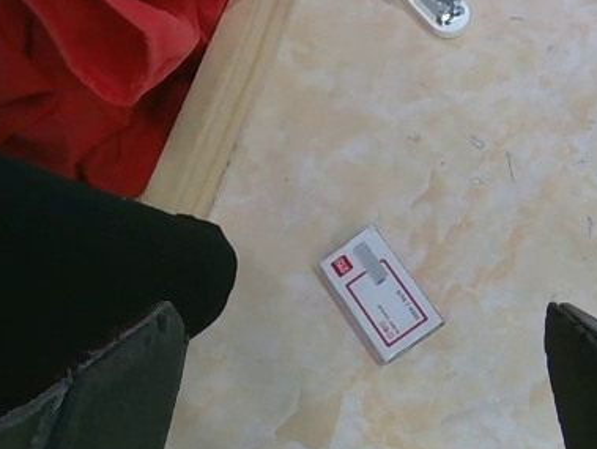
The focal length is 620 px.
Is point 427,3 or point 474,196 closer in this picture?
point 474,196

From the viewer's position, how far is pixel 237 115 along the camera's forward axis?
1.272ft

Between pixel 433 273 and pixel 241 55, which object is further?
pixel 241 55

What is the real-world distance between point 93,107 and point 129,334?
0.989ft

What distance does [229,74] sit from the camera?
0.36m

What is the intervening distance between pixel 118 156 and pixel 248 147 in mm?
80

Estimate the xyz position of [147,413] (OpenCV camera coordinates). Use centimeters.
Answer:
(-3.0, 3.8, 12.6)

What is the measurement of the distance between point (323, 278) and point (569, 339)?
0.783 feet

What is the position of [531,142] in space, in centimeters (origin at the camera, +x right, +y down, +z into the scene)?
(13.9, -4.9, 35.6)

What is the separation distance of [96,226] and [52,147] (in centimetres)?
23.5

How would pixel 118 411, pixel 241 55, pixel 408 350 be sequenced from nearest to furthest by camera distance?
pixel 118 411
pixel 408 350
pixel 241 55

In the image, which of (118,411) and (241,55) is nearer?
(118,411)

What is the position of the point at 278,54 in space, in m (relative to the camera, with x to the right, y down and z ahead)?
(-0.013, -0.113, 0.416)

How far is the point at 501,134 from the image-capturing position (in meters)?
0.36

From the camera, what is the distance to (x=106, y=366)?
0.11 m

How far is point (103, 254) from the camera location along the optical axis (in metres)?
0.18

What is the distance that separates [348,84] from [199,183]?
116 millimetres

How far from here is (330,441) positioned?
327mm

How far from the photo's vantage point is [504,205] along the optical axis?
1.139ft

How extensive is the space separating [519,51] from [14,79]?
310 millimetres

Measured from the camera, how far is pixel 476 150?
362 millimetres

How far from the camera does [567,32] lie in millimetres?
374

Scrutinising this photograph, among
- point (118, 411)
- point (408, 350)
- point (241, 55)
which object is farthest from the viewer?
point (241, 55)
